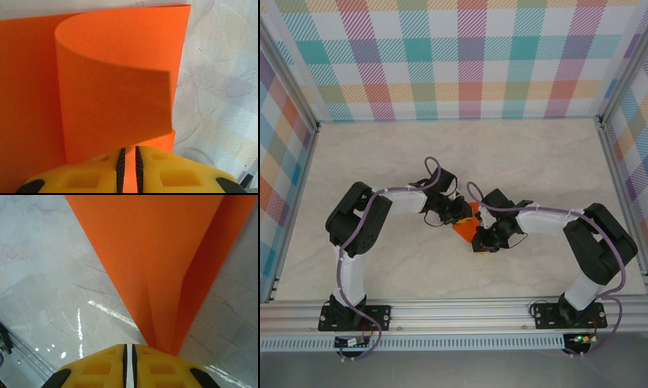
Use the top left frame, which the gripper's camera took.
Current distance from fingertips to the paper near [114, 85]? 38 mm
